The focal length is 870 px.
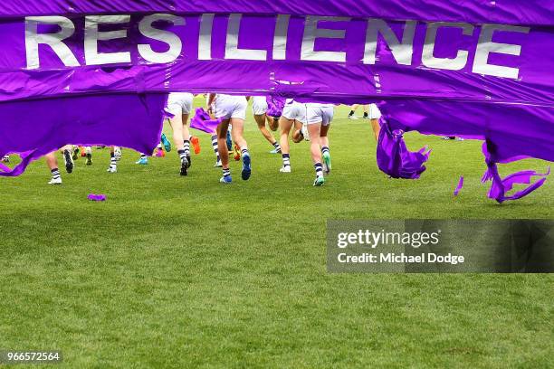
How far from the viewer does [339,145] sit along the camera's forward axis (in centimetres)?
2166

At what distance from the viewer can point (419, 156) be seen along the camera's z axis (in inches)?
411

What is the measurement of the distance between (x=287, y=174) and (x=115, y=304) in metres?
9.03

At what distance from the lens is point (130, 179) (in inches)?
575

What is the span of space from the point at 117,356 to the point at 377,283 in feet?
8.55

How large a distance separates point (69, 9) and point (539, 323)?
524 centimetres

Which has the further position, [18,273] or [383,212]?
[383,212]

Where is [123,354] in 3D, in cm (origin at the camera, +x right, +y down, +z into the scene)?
(-92, 103, 522)

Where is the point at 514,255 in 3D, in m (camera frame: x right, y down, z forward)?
(2.17, 0.65, 7.93)

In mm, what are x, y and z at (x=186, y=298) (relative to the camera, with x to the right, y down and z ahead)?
(-693, 866, 6609)

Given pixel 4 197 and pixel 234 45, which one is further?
pixel 4 197

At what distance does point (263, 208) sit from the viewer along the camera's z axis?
11125 mm

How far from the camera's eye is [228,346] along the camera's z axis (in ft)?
17.7

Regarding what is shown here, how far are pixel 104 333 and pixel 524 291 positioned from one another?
3.27m

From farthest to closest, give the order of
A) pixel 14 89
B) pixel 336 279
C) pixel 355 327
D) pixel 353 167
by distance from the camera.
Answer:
pixel 353 167
pixel 14 89
pixel 336 279
pixel 355 327

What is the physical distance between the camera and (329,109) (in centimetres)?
1405

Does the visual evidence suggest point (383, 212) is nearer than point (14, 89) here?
No

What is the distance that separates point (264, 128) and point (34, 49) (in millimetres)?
9627

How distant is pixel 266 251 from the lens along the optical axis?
27.3ft

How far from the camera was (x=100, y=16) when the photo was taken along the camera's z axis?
841 centimetres

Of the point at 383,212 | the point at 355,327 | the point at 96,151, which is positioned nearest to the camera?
the point at 355,327

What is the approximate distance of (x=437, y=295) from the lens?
6.68m

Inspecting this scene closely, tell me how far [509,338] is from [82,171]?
11.5m
